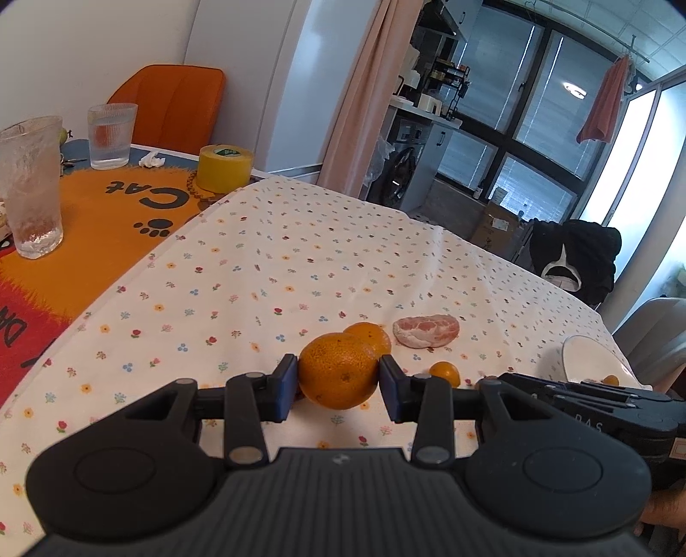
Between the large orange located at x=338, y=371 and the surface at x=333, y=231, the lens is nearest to the large orange located at x=338, y=371.
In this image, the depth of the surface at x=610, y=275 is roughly 936 mm.
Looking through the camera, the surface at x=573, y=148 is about 1954 mm away.
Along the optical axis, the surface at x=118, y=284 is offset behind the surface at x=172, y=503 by 172 mm.
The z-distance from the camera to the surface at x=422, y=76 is 2253 mm.
